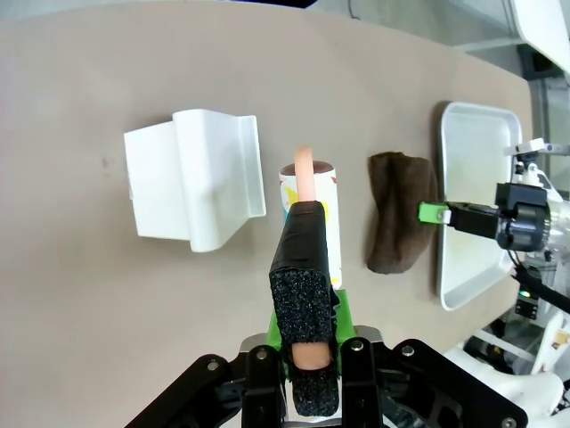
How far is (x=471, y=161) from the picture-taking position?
0.53 metres

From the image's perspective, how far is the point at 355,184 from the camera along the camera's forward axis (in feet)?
1.35

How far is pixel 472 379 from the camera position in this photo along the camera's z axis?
84 millimetres

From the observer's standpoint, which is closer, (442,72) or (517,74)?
(442,72)

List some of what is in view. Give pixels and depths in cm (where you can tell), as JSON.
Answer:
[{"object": "patterned roll", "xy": [326, 183]}, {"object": "stand", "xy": [191, 186], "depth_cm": 23.2}]

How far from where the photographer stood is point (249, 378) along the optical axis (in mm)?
98

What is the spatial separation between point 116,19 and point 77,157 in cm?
14.7

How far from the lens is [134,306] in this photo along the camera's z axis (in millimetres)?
313

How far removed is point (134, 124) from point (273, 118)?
15.1 centimetres

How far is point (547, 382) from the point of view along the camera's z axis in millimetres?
583

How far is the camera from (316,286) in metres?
0.10

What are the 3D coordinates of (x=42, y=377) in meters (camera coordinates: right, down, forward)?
(-0.294, 0.173, 0.270)

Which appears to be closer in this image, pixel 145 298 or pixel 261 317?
pixel 145 298

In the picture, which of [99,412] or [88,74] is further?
[99,412]

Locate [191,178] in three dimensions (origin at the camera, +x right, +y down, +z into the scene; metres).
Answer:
(-0.075, -0.039, 0.231)

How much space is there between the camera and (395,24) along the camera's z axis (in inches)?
59.49

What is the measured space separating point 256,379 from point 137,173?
247 millimetres

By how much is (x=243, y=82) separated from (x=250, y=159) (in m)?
0.09
